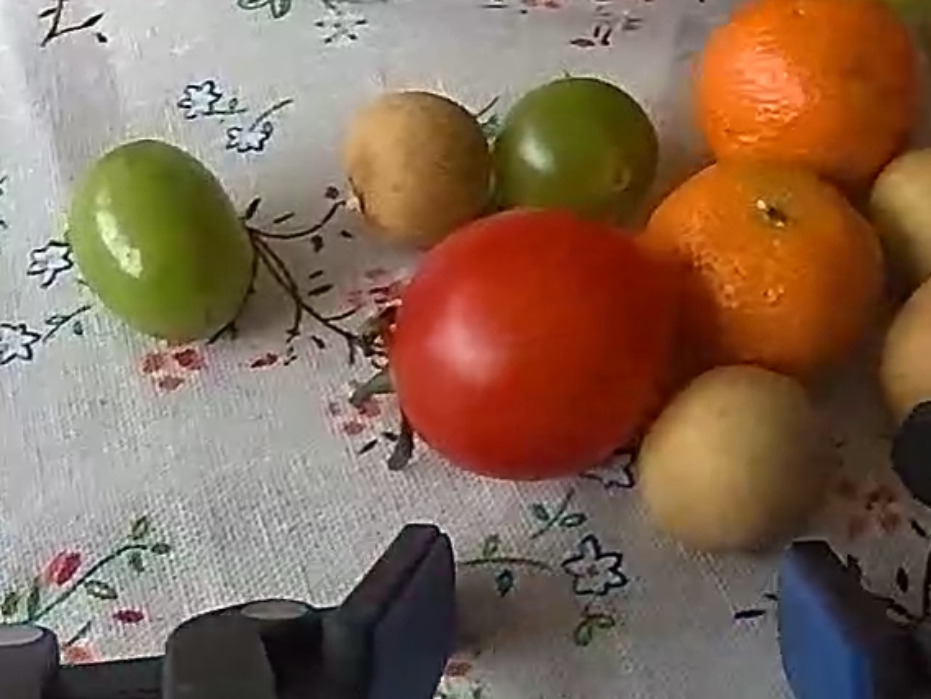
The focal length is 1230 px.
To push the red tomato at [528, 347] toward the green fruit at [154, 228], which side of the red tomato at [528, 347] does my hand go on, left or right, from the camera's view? right
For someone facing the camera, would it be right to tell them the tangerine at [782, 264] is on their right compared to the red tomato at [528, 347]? no
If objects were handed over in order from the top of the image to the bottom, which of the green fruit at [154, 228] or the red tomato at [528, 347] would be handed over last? the red tomato
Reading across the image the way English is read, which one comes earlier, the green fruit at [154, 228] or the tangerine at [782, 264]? the green fruit
